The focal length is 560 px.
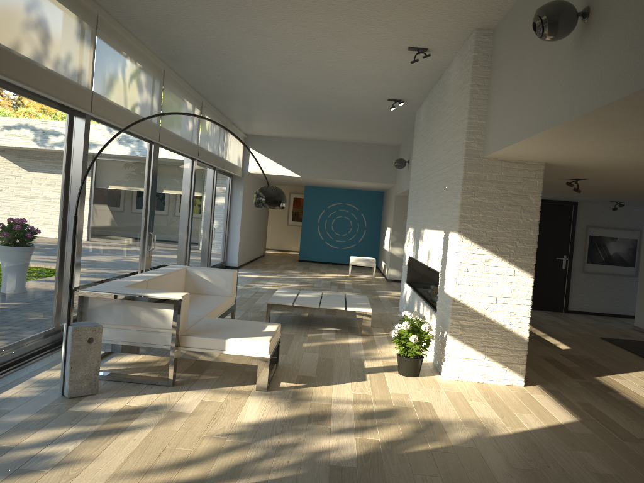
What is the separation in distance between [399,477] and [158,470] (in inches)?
48.8

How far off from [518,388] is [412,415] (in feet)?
4.48

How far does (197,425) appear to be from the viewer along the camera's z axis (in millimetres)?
3408

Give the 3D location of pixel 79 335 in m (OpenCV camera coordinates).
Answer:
(-1.60, 0.67, 3.69)

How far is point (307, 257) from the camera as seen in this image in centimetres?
1607

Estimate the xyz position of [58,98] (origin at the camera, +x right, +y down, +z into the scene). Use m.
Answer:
(-2.09, -1.08, 4.43)

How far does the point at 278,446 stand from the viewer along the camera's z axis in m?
3.20

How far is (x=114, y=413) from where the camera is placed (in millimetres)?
3491

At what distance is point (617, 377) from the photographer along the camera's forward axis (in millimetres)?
5450

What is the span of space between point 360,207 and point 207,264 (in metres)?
6.40

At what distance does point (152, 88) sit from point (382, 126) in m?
4.73

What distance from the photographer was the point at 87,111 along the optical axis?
490 cm

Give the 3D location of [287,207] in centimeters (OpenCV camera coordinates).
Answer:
(-125, -94, 1989)

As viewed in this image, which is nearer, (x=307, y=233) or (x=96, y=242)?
(x=96, y=242)

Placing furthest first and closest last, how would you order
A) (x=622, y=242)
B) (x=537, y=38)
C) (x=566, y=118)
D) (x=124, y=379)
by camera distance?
(x=622, y=242)
(x=124, y=379)
(x=537, y=38)
(x=566, y=118)

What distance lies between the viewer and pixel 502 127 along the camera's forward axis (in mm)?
4271

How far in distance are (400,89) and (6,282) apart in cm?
503

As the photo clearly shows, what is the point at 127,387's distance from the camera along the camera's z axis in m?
4.01

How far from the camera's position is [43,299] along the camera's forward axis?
475 centimetres

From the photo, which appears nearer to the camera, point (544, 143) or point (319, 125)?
point (544, 143)

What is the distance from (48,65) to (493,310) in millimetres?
4106

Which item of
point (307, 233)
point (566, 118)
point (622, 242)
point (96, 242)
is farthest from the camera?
point (307, 233)

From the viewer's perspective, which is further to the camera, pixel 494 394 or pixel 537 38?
pixel 494 394
